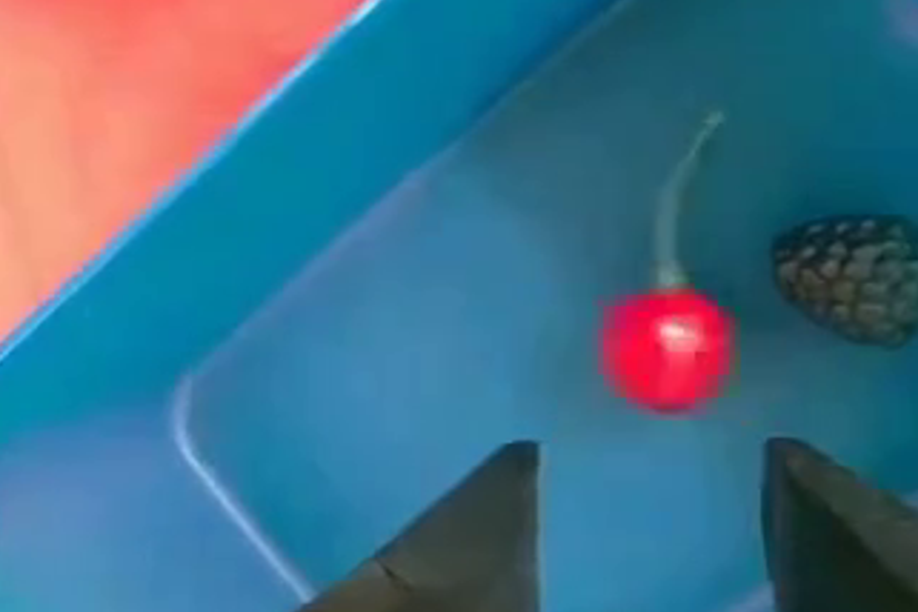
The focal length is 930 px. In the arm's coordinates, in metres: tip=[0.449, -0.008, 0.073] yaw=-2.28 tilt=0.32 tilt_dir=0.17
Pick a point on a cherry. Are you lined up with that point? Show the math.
Cherry: at (664, 341)
Spot straight below the gripper: (718, 374)
Gap right in the picture ≈ -0.009 m
Gap up in the picture ≈ 0.006 m
Picture right, in the arm's axes = (cos(yaw), sin(yaw)) = (cos(-2.28), sin(-2.28)) = (-0.651, -0.759)
Picture up, in the arm's axes = (-sin(yaw), cos(yaw)) = (0.759, -0.651)
Move = gap right × picture right + gap up × picture up = -0.009 × (-0.651, -0.759) + 0.006 × (0.759, -0.651) = (0.010, 0.003) m
Goal = tip + move = (0.449, -0.008) + (0.010, 0.003) = (0.459, -0.005) m
Length of the move = √(0.010² + 0.003²) = 0.010 m
Lined up (within 0.02 m)? 0.010 < 0.02, so yes
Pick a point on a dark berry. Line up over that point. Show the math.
Dark berry: at (850, 275)
Spot straight below the gripper: (718, 374)
Gap right in the picture ≈ 0.021 m
Gap up in the picture ≈ 0.018 m
Picture right, in the arm's axes = (cos(yaw), sin(yaw)) = (cos(-2.28), sin(-2.28)) = (-0.651, -0.759)
Picture up, in the arm's axes = (-sin(yaw), cos(yaw)) = (0.759, -0.651)
Move = gap right × picture right + gap up × picture up = 0.021 × (-0.651, -0.759) + 0.018 × (0.759, -0.651) = (0.000, -0.028) m
Goal = tip + move = (0.449, -0.008) + (0.000, -0.028) = (0.449, -0.036) m
Length of the move = √(0.000² + (-0.028)²) = 0.028 m
Lined up before the move (within 0.02 m)? 0.028 ≥ 0.02, so no
